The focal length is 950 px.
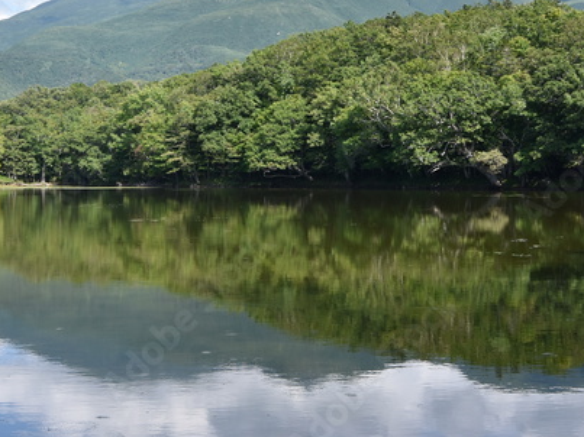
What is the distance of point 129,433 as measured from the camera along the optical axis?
37.6 feet

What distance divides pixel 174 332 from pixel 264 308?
286 centimetres

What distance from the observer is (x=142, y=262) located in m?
29.3

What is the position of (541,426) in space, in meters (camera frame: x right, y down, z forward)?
(2.91, 2.41, 11.55)

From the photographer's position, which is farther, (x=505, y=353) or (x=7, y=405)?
(x=505, y=353)

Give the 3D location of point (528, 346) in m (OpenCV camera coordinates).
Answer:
(3.82, 2.05, 15.85)

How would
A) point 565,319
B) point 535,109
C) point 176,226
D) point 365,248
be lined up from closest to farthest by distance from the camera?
point 565,319, point 365,248, point 176,226, point 535,109

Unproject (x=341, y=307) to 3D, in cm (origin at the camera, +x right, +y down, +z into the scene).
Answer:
(101, 183, 2012)

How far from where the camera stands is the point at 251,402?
41.6ft

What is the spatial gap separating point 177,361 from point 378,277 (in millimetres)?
10256

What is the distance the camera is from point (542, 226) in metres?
38.4

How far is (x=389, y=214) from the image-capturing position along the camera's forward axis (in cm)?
4859

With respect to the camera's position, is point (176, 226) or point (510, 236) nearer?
point (510, 236)

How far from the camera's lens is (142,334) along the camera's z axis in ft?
57.2

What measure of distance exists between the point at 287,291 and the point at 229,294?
53.4 inches

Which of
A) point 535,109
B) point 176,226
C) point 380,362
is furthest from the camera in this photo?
point 535,109

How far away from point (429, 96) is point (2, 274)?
1892 inches

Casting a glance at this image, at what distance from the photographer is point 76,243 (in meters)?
36.2

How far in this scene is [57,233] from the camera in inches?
1643

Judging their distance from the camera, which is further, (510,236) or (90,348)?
(510,236)

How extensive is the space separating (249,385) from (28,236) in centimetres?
2848

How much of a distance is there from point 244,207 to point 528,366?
47141 mm

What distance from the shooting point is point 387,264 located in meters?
27.2
